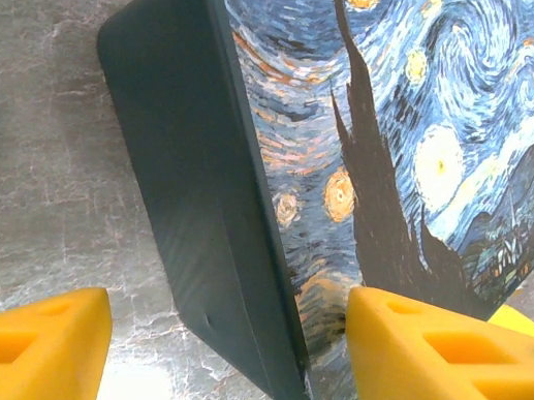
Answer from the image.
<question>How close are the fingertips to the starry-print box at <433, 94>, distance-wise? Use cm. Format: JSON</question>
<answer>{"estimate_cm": 7.5}</answer>
